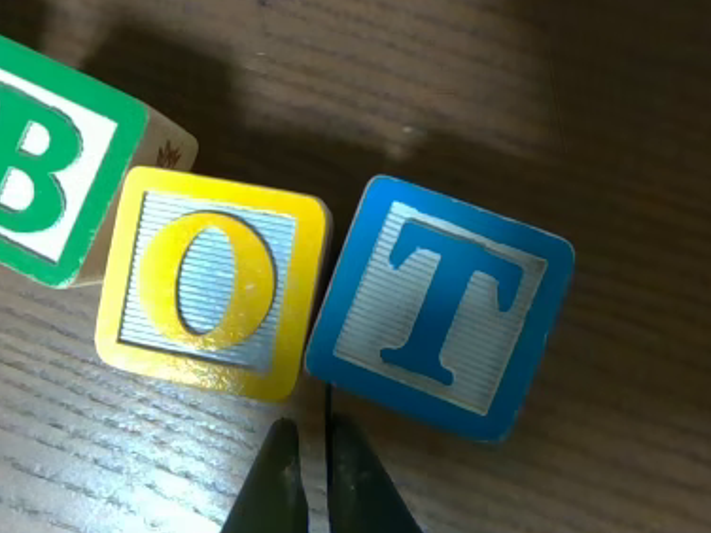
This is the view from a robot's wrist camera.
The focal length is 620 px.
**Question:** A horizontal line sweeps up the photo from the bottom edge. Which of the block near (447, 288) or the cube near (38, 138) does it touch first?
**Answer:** the block

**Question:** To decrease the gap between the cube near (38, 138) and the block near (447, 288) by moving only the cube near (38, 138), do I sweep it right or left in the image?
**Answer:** right

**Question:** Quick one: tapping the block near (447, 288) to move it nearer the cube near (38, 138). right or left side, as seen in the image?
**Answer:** right

